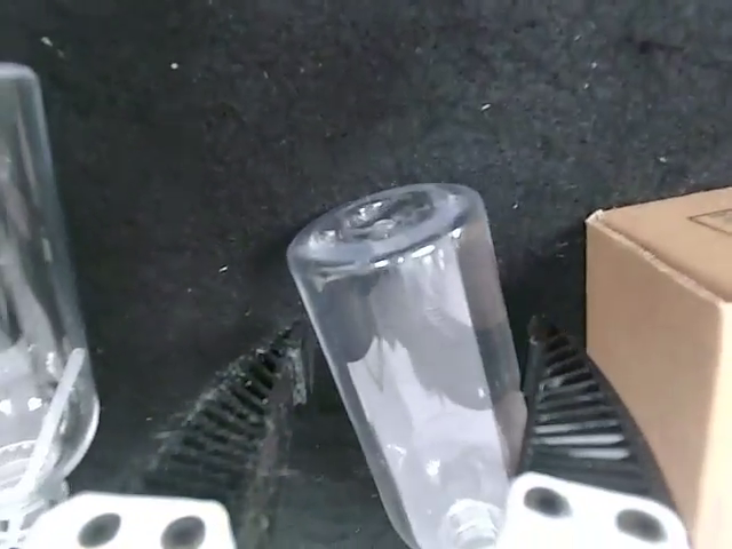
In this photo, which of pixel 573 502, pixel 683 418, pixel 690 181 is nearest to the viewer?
pixel 573 502

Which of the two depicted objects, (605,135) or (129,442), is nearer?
(605,135)

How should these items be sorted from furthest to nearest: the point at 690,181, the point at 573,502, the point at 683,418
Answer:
1. the point at 690,181
2. the point at 683,418
3. the point at 573,502

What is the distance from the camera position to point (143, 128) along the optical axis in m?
0.118

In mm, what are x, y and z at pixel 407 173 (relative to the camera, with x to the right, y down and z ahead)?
(12, -23, 127)

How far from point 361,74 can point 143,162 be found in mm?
54

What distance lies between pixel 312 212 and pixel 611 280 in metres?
0.074

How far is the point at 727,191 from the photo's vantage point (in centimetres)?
13.1

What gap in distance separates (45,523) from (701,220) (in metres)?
0.139

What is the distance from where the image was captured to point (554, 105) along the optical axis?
0.123 metres

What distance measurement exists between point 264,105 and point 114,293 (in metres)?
0.061

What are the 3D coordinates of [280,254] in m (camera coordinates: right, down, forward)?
(-0.020, -0.003, 0.132)

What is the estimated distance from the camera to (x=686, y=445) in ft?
0.357

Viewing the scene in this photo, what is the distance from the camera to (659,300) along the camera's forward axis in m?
0.106

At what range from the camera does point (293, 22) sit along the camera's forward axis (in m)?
0.112

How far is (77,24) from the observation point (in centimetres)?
10.9

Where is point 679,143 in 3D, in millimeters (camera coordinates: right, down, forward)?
(79, -31, 129)

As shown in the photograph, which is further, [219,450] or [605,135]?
[605,135]

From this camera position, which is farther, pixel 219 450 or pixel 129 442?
pixel 129 442

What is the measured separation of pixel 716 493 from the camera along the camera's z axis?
0.346ft

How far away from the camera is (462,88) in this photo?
120mm

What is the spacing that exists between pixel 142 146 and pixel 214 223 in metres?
0.023
